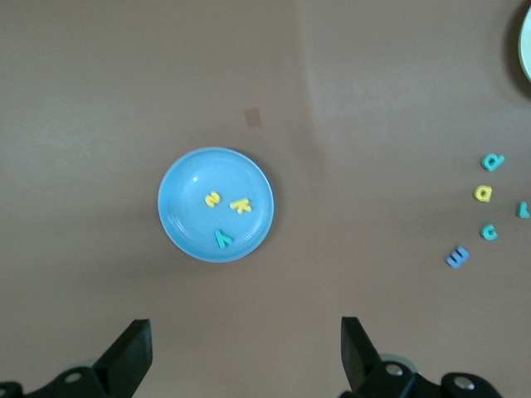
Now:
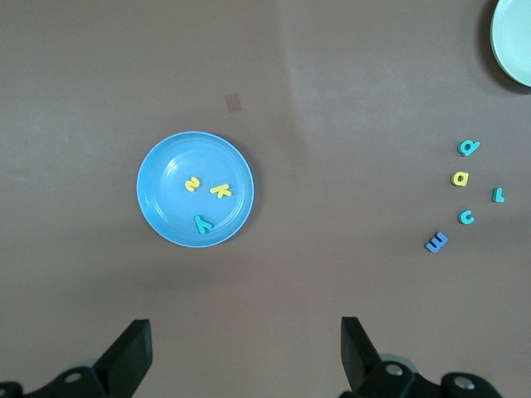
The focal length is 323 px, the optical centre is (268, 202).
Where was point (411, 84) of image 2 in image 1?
[434, 97]
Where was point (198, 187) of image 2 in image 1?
[218, 202]
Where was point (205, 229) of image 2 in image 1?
[225, 243]
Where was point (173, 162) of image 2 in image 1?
[194, 177]
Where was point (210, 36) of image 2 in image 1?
[230, 52]
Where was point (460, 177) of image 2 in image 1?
[483, 192]
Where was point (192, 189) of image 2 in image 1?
[212, 204]
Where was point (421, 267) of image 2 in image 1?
[441, 282]
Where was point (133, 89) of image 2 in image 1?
[154, 106]
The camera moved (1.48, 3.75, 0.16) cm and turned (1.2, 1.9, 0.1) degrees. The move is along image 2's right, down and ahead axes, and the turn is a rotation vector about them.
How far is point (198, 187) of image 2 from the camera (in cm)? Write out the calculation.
Match in image 1: (218, 202)
Lens distortion: small
With the camera's turn undone = (218, 202) rotated by (-1.2, -1.9, -0.1) degrees = (207, 209)
Parallax in y = 209 - 187 = 22 px
Pixels from centre = 209 - 202 = 7 px
Depth = (focal length * move down - pixels from centre * move ahead) / parallax = (323 * 3.75 - 7 * 0.16) / 22 = (1211.25 - 1.12) / 22 = 1210.13 / 22 = 55.0 cm
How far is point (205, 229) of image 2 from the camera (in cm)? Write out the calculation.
Match in image 1: (225, 243)
Lens distortion: small
With the camera's turn undone = (225, 243) rotated by (-1.2, -1.9, -0.1) degrees = (214, 250)
Parallax in y = 250 - 229 = 21 px
Pixels from centre = 250 - 202 = 48 px
Depth = (focal length * move down - pixels from centre * move ahead) / parallax = (323 * 3.75 - 48 * 0.16) / 21 = (1211.25 - 7.68) / 21 = 1203.57 / 21 = 57.3 cm
